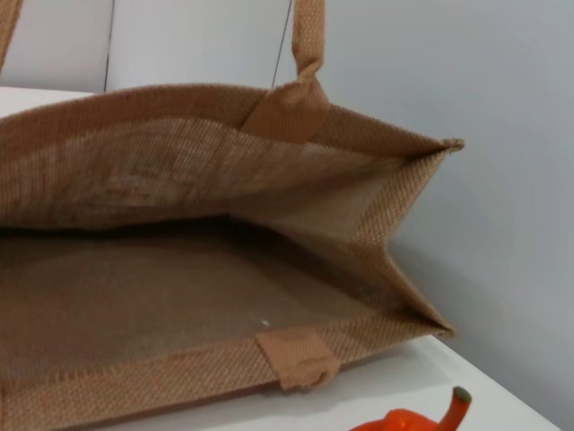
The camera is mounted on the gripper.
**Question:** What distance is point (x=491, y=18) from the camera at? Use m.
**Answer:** 0.385 metres

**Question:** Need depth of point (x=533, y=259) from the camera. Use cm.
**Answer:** 38.0 centimetres

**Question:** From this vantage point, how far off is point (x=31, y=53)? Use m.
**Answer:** 0.877 metres

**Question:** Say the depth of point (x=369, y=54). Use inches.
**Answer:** 18.7 inches

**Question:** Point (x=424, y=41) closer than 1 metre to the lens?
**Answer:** Yes

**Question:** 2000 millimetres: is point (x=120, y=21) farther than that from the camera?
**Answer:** No

